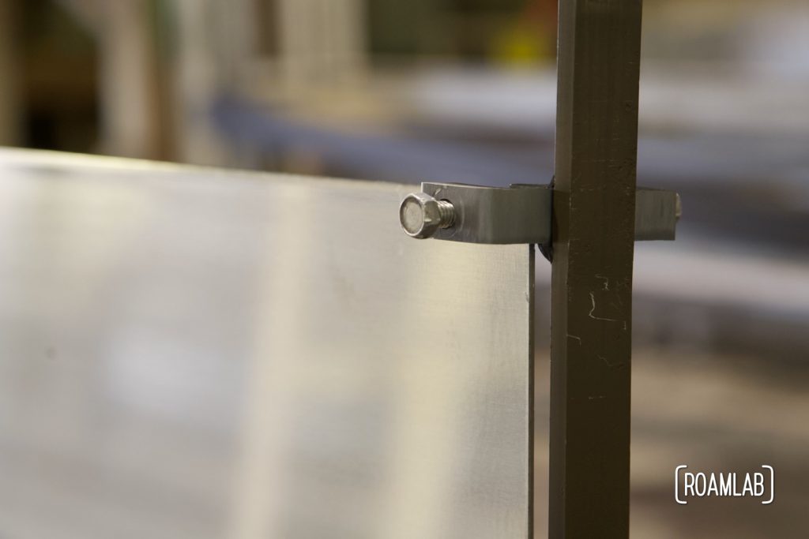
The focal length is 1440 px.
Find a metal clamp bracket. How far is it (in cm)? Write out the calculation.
Position in the image: (515, 213)
Edges: (399, 213), (678, 213)
Size in the image = 678 - 399 = 279 px
Actual size: about 7.4 cm
Depth = focal length * actual size / size in the image = 1440 * 7.4 / 279 = 38.2 cm
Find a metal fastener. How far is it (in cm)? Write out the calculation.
Position in the image: (425, 215)
Edges: (399, 215), (455, 215)
Size in the image = 455 - 399 = 56 px
Actual size: about 1.5 cm
Depth = focal length * actual size / size in the image = 1440 * 1.5 / 56 = 38.6 cm
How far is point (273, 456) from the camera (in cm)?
44.5
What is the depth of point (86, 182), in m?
0.482
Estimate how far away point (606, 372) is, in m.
0.388
